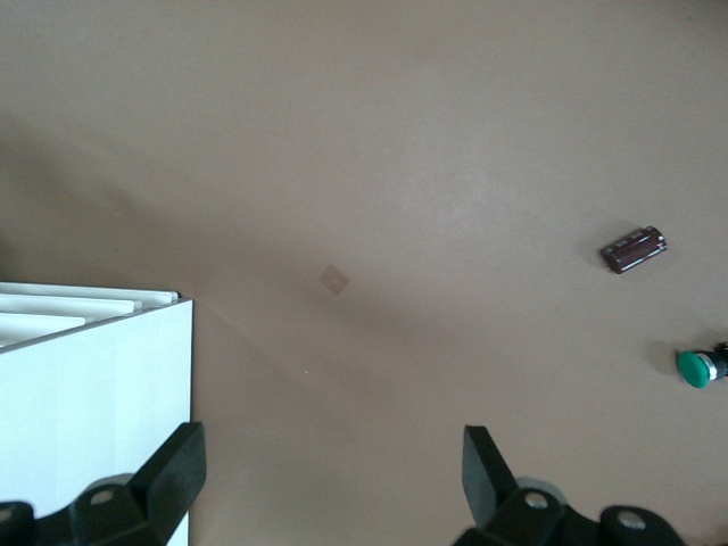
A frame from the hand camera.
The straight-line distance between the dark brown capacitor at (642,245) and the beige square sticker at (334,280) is 324 millimetres.
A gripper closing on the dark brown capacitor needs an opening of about 31 millimetres.
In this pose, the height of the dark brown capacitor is 25 millimetres.
